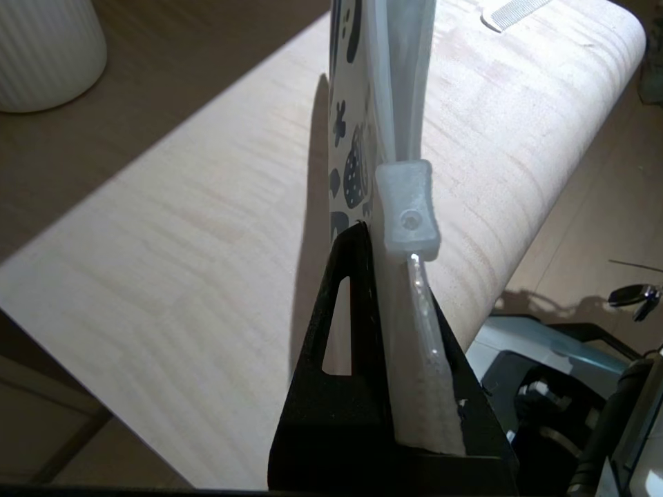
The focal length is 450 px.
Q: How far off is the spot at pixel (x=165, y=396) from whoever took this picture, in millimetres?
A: Around 199 millimetres.
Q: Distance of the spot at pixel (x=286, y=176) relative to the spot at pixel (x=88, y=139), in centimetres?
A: Around 11.9 centimetres.
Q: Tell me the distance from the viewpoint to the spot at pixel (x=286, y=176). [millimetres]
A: Around 263 millimetres.
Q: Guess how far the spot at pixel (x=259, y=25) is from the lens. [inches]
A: Around 12.8 inches.
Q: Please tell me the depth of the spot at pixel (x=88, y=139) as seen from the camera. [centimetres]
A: Around 26.3 centimetres.
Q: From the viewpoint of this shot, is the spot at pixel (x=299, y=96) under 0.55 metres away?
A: Yes.
